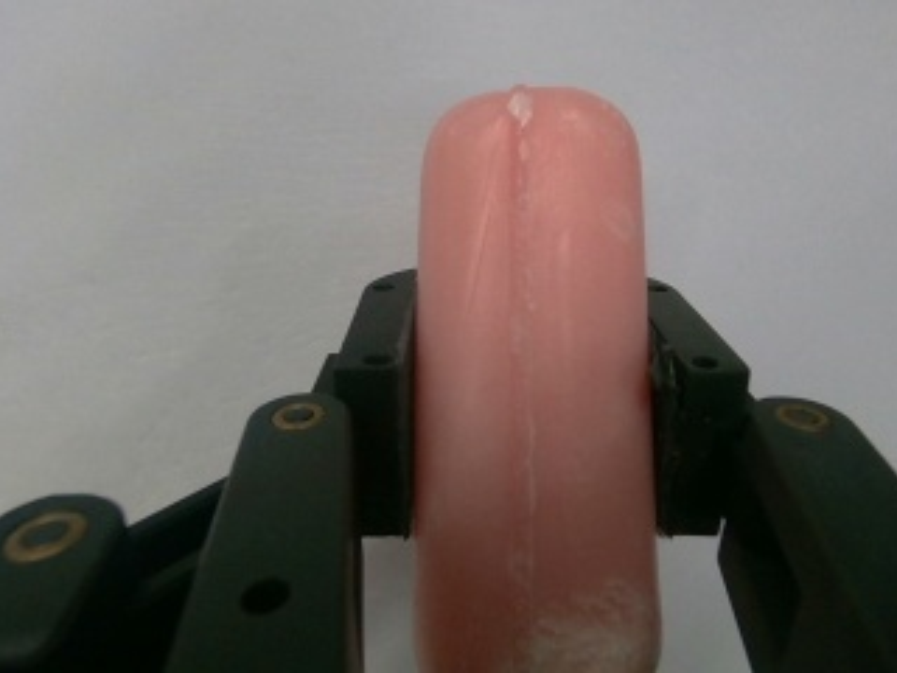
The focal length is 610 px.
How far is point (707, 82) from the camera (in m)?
0.155
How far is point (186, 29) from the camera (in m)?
0.145
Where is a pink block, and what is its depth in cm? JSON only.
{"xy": [536, 598], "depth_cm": 7.6}
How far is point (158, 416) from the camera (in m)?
0.127
